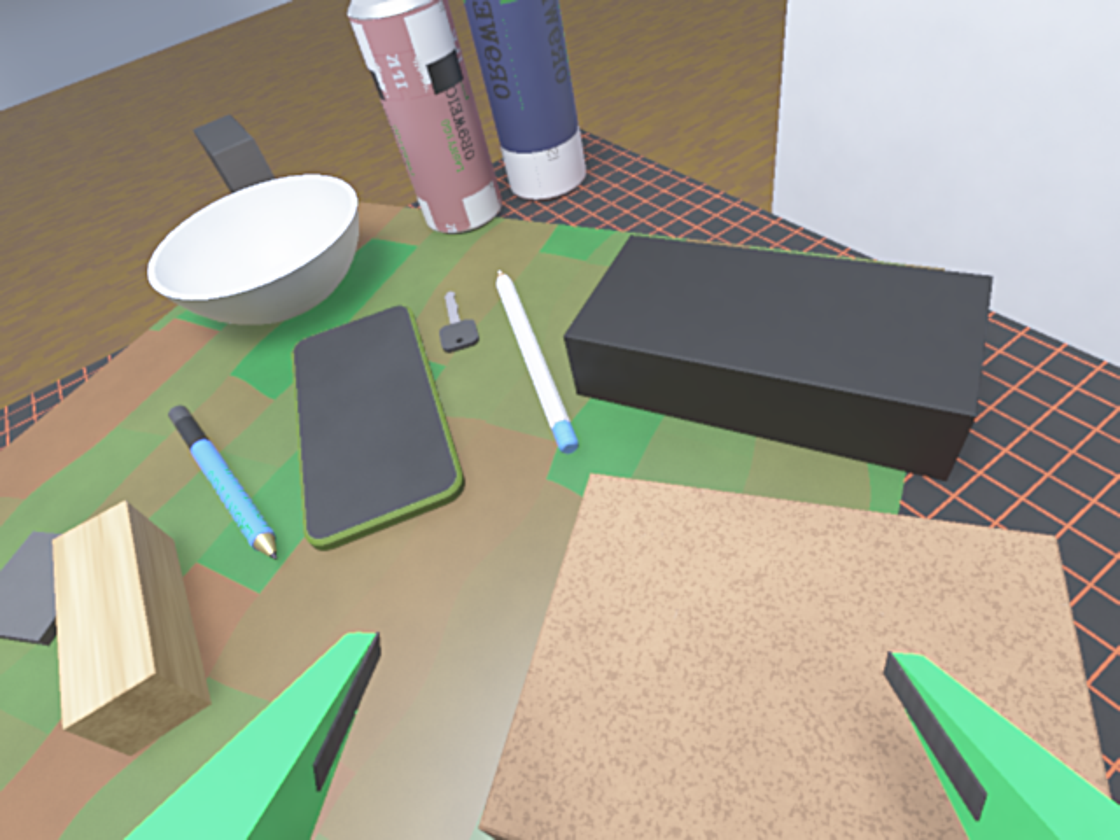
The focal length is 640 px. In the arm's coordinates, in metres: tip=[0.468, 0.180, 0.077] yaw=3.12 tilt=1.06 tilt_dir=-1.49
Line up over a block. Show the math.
Block: pixel (125, 632)
Spot straight below the gripper: (649, 731)
Gap right in the picture ≈ -0.182 m
Gap up in the picture ≈ 0.041 m
Picture right, in the arm's axes = (cos(yaw), sin(yaw)) = (cos(3.12), sin(3.12)) = (-1.000, 0.022)
Picture up, in the arm's axes = (-sin(yaw), cos(yaw)) = (-0.022, -1.000)
Move = gap right · picture right + gap up · picture up = -0.182 · (-1.000, 0.022) + 0.041 · (-0.022, -1.000) = (0.181, -0.045) m
Target = tip + move = (0.468, 0.180) + (0.181, -0.045) = (0.649, 0.135) m
Length of the move = √(0.181² + (-0.045)²) = 0.187 m
Lined up before the move (within 0.02 m)? 0.187 ≥ 0.02, so no
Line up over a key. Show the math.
Key: pixel (457, 329)
Spot straight below the gripper: (649, 731)
Gap right in the picture ≈ -0.098 m
Gap up in the picture ≈ 0.221 m
Picture right, in the arm's axes = (cos(yaw), sin(yaw)) = (cos(3.12), sin(3.12)) = (-1.000, 0.022)
Picture up, in the arm's axes = (-sin(yaw), cos(yaw)) = (-0.022, -1.000)
Move = gap right · picture right + gap up · picture up = -0.098 · (-1.000, 0.022) + 0.221 · (-0.022, -1.000) = (0.093, -0.223) m
Target = tip + move = (0.468, 0.180) + (0.093, -0.223) = (0.561, -0.043) m
Length of the move = √(0.093² + (-0.223)²) = 0.242 m
Lined up before the move (within 0.02 m)? 0.242 ≥ 0.02, so no
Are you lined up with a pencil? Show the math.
Pencil: pixel (538, 368)
Spot straight below the gripper: (649, 731)
Gap right in the picture ≈ -0.049 m
Gap up in the picture ≈ 0.179 m
Picture right, in the arm's axes = (cos(yaw), sin(yaw)) = (cos(3.12), sin(3.12)) = (-1.000, 0.022)
Picture up, in the arm's axes = (-sin(yaw), cos(yaw)) = (-0.022, -1.000)
Move = gap right · picture right + gap up · picture up = -0.049 · (-1.000, 0.022) + 0.179 · (-0.022, -1.000) = (0.045, -0.180) m
Target = tip + move = (0.468, 0.180) + (0.045, -0.180) = (0.513, 0.000) m
Length of the move = √(0.045² + (-0.180)²) = 0.186 m
Lined up (within 0.02 m)? 0.186 ≥ 0.02, so no
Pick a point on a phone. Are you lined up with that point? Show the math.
Phone: pixel (370, 429)
Spot straight below the gripper: (649, 731)
Gap right in the picture ≈ -0.128 m
Gap up in the picture ≈ 0.148 m
Picture right, in the arm's axes = (cos(yaw), sin(yaw)) = (cos(3.12), sin(3.12)) = (-1.000, 0.022)
Picture up, in the arm's axes = (-sin(yaw), cos(yaw)) = (-0.022, -1.000)
Move = gap right · picture right + gap up · picture up = -0.128 · (-1.000, 0.022) + 0.148 · (-0.022, -1.000) = (0.125, -0.151) m
Target = tip + move = (0.468, 0.180) + (0.125, -0.151) = (0.593, 0.029) m
Length of the move = √(0.125² + (-0.151)²) = 0.196 m
Lined up (within 0.02 m)? 0.196 ≥ 0.02, so no
